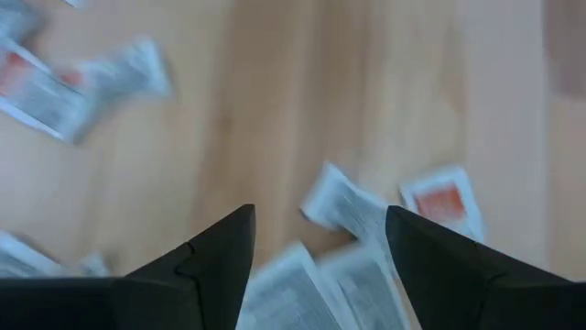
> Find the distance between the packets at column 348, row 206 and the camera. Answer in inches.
about 5.6 in
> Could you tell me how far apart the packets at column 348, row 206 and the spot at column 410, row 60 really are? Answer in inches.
about 3.3 in
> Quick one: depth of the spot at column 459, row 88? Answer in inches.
about 6.2 in
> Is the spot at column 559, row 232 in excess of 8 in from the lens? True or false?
false
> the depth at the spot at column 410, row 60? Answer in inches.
about 6.2 in
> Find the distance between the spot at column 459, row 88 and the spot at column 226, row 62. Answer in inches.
about 4.8 in
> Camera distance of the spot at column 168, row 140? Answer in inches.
about 5.7 in
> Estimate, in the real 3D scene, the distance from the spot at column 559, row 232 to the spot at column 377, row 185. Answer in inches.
about 3.7 in
